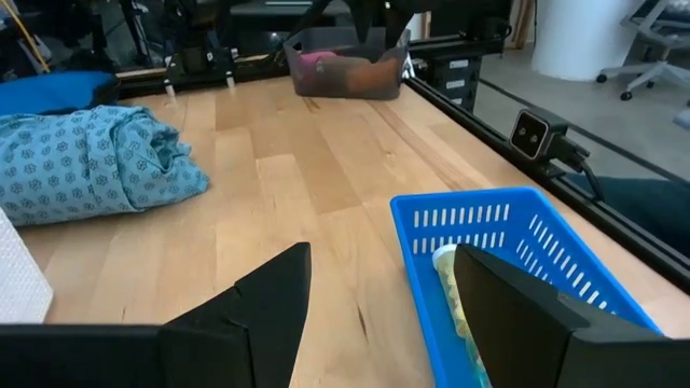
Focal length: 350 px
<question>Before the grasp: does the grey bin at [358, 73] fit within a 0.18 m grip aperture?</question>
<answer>Yes</answer>
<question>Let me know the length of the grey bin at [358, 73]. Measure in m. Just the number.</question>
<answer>0.197</answer>
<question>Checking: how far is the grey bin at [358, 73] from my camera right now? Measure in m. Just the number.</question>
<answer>0.573</answer>
